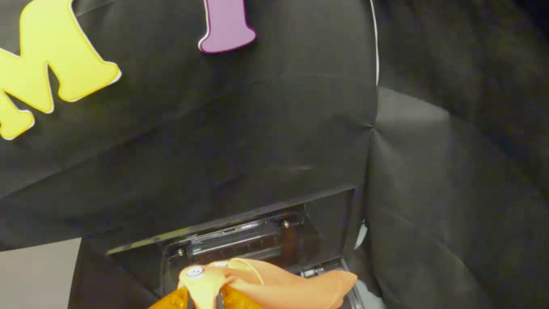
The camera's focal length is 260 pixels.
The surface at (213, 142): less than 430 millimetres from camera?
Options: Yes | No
No
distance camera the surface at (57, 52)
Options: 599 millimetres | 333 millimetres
333 millimetres
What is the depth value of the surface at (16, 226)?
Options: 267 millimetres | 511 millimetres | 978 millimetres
511 millimetres
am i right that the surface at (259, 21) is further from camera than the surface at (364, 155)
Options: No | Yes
No
